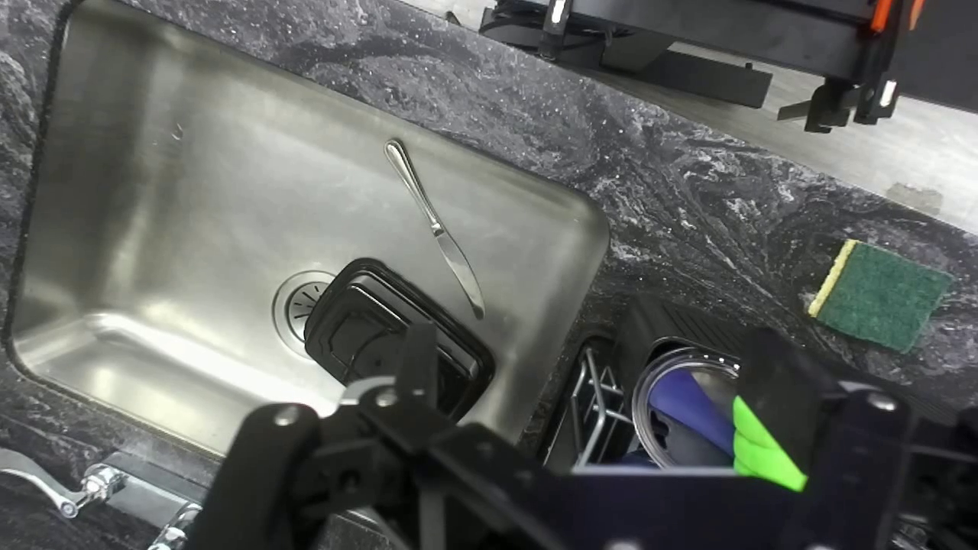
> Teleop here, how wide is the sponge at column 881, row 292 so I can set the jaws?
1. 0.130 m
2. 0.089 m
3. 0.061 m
2
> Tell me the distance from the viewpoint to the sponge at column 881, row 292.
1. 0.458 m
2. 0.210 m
1
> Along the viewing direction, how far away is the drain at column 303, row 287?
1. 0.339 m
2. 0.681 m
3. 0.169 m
2
